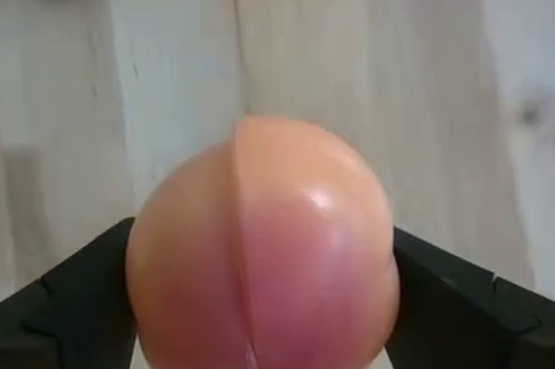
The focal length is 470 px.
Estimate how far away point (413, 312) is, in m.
0.08
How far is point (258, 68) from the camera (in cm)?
16.7
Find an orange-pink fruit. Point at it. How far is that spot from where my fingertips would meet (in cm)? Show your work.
Where the fingertips would meet: at (266, 240), depth ≈ 10.9 cm
Orange-pink fruit: at (261, 274), depth ≈ 7.3 cm
Forward = object depth - fingertip depth = 7.3 - 10.9 = -3.6 cm
Right of the fingertips ≈ -0.4 cm
Down from the fingertips ≈ -0.1 cm
Distance = sqrt(forward^2 + right^2 + down^2) = sqrt((-3.6)^2 + (-0.4)^2 + (-0.1)^2) = 3.6 cm
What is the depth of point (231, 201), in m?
0.08
